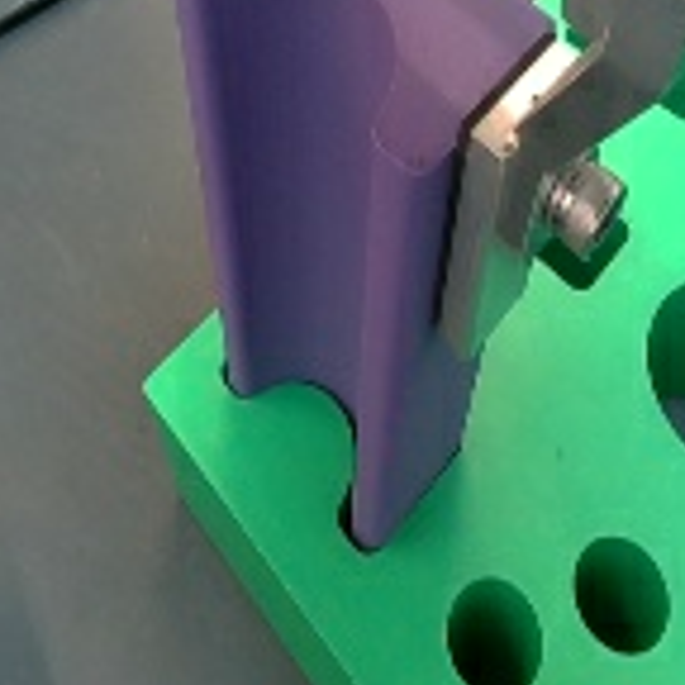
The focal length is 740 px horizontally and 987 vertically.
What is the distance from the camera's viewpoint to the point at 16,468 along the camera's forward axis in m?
0.261

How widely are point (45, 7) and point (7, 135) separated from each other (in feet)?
0.233

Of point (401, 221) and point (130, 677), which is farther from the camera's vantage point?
point (130, 677)

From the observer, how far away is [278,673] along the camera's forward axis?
0.746 feet

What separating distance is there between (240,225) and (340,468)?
0.059 m

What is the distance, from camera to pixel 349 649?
7.06 inches

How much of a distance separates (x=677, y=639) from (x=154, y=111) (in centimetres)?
26.6

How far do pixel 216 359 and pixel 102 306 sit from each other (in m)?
0.095

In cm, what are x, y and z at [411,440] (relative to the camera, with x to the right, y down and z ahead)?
(1.5, 1.6, 16.5)

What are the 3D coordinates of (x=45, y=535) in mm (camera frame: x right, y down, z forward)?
(-101, 49, 250)

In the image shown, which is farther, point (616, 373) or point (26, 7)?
point (26, 7)

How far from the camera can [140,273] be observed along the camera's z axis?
0.298 metres

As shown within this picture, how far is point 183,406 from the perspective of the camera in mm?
210

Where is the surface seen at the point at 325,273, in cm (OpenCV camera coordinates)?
(-0.4, -1.2, 17.8)

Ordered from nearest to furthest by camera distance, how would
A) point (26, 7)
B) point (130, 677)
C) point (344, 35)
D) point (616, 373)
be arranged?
point (344, 35) < point (616, 373) < point (130, 677) < point (26, 7)

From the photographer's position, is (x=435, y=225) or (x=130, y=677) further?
(x=130, y=677)

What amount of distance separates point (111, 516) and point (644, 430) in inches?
6.67

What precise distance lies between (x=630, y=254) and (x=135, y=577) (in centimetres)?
17.3

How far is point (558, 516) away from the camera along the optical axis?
192 mm

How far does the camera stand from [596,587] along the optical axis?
0.668 ft

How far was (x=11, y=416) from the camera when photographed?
27.1 cm

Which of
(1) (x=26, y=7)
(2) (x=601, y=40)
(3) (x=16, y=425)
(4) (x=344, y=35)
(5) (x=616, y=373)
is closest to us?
(2) (x=601, y=40)

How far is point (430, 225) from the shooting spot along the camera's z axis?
12.0cm
